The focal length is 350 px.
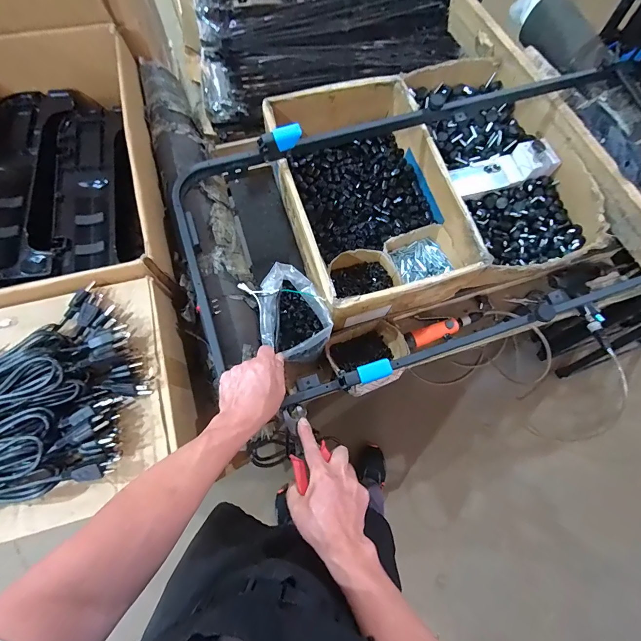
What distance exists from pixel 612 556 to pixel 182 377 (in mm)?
1467

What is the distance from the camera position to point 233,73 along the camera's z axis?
1395mm

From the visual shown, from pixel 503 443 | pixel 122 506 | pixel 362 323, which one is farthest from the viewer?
pixel 503 443

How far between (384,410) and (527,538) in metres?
0.73

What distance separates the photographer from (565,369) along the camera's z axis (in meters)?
1.47

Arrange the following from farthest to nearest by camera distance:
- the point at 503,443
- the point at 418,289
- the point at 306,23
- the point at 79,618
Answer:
the point at 503,443 > the point at 306,23 > the point at 418,289 > the point at 79,618

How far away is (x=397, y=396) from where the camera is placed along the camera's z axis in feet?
4.62

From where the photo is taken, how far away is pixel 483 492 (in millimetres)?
1516

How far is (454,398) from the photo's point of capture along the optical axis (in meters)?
1.45

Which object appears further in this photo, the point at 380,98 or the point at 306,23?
the point at 306,23

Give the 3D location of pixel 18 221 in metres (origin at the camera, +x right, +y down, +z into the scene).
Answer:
(-0.624, -0.205, 0.718)

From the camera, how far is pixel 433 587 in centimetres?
125.8

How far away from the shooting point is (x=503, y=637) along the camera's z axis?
1249mm

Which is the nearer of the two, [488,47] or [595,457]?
[488,47]

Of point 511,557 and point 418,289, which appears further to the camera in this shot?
point 511,557

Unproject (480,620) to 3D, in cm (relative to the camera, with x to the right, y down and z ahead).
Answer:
(60.1, 112.5, 130.4)

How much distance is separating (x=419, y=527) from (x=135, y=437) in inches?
47.01

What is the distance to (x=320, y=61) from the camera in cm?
140.7

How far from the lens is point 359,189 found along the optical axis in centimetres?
89.9

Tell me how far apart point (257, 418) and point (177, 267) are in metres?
0.34

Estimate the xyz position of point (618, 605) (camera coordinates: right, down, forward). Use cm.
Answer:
(92.3, 88.2, 107.8)

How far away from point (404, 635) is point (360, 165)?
93.7cm

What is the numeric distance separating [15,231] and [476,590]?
185.7cm
